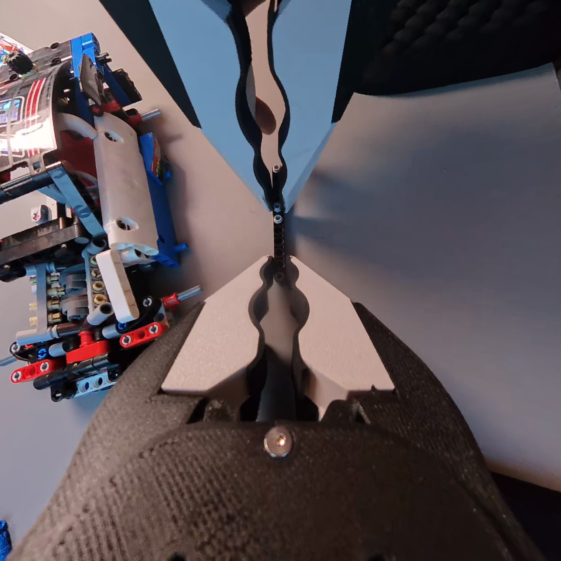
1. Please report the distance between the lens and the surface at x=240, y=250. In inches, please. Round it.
6 in
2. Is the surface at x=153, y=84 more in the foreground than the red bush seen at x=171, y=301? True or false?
false
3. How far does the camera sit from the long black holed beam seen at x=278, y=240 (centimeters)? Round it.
16 cm
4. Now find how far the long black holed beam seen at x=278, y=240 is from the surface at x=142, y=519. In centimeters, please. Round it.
14 cm
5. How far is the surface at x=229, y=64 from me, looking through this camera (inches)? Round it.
3 in
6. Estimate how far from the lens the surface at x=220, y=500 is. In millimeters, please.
42 mm
